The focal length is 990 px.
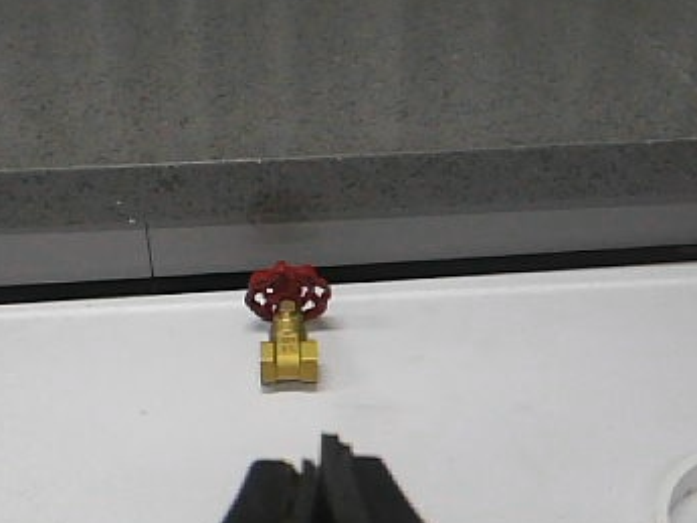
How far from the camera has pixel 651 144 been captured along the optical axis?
1.995ft

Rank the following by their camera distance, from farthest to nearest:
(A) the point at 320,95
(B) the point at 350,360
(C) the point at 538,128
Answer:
(A) the point at 320,95, (C) the point at 538,128, (B) the point at 350,360

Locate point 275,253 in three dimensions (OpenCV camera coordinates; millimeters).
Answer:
(-47, -5, 637)

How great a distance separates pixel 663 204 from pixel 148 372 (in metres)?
0.341

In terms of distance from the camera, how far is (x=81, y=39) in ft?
2.494

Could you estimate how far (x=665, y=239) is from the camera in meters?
0.664

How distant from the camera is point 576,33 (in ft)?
2.491

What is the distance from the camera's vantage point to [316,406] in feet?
1.802

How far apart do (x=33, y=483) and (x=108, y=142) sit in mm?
220

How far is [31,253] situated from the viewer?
0.620m

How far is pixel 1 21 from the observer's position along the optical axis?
31.38 inches

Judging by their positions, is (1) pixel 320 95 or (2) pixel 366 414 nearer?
(2) pixel 366 414

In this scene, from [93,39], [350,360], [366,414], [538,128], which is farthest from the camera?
[93,39]

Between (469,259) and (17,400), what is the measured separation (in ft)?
0.976

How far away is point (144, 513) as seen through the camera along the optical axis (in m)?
0.482

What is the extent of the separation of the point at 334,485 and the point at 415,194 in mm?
510

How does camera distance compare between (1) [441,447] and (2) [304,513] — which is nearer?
(2) [304,513]

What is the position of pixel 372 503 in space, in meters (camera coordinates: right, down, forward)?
(0.003, 0.026, 0.107)

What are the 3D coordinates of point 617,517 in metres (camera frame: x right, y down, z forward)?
(0.130, 0.124, 0.482)

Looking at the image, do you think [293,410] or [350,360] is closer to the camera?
[293,410]

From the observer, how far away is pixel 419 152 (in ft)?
1.968

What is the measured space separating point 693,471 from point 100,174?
36.5cm

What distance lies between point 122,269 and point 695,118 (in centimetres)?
37.4
